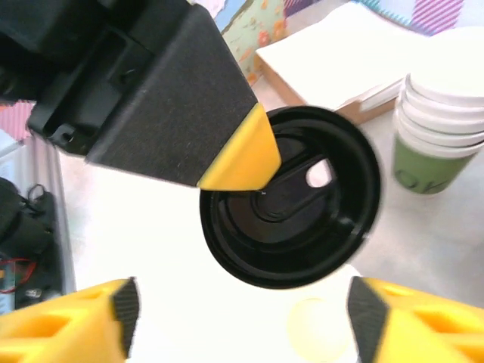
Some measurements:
If a bug swapped left and right in a detector, which object would it wrongly call the right one, the black lid or the paper cup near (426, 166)? -> the black lid
Asked which side of the black lid the paper cup is on, which answer would be a lie, right or left? -> left
